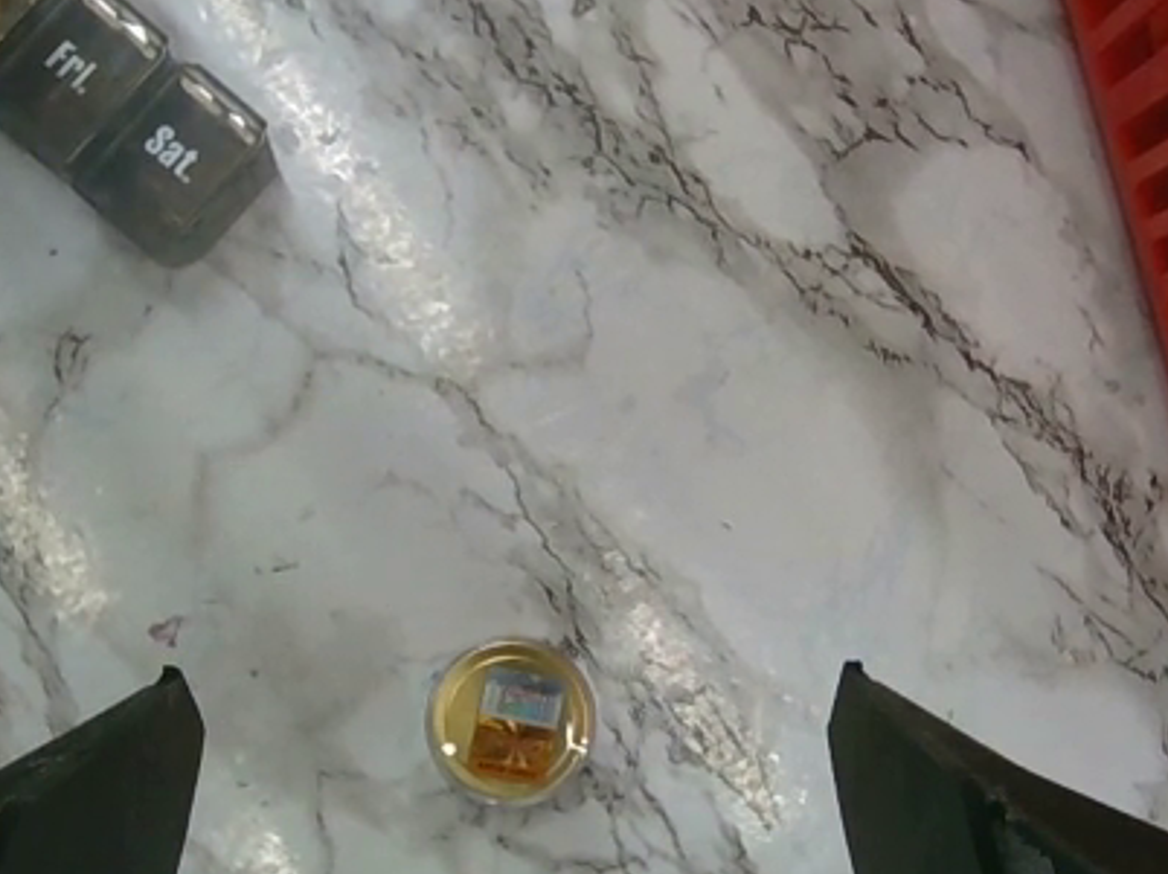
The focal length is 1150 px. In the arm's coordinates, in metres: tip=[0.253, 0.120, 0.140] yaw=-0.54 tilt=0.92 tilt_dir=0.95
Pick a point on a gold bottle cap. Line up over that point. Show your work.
Gold bottle cap: pixel (512, 704)
Spot straight below the gripper: (483, 670)
Error right in the picture ≈ 0.007 m
Error up in the picture ≈ -0.008 m
Picture right, in the arm's axes = (cos(yaw), sin(yaw)) = (cos(-0.54), sin(-0.54)) = (0.858, -0.514)
Picture up, in the arm's axes = (-sin(yaw), cos(yaw)) = (0.514, 0.858)
Move = error right × picture right + error up × picture up = 0.007 × (0.858, -0.514) + (-0.008) × (0.514, 0.858) = (0.002, -0.010) m
Target = tip + move = (0.253, 0.120) + (0.002, -0.010) = (0.255, 0.110) m
Distance to move = √(0.002² + (-0.010)²) = 0.010 m
Lined up before moving (within 0.02 m)? 0.010 < 0.02, so yes
